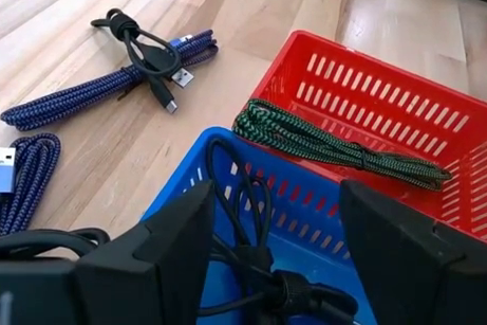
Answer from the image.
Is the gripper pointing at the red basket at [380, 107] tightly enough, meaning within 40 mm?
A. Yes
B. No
B

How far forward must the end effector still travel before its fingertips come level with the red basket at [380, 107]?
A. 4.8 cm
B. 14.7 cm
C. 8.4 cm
B

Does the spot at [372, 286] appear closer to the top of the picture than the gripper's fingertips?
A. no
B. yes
A

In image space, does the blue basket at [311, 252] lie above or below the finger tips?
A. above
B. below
B

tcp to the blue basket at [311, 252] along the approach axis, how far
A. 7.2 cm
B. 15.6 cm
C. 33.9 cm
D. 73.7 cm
A

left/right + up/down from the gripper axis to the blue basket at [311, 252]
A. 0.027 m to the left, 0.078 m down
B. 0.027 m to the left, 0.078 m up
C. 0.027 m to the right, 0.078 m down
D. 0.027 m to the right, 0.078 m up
C

